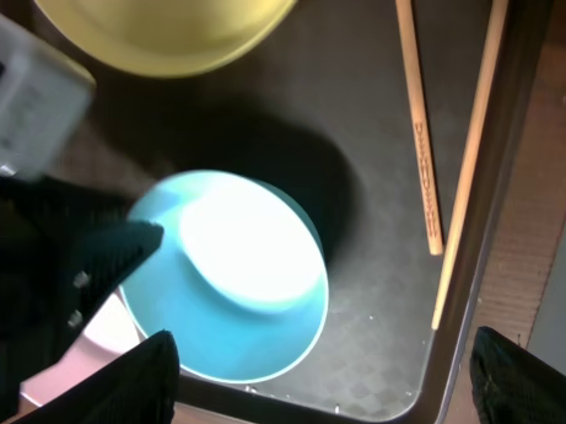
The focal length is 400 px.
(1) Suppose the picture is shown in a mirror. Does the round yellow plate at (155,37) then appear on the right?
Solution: yes
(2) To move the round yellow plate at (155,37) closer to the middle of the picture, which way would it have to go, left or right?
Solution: right
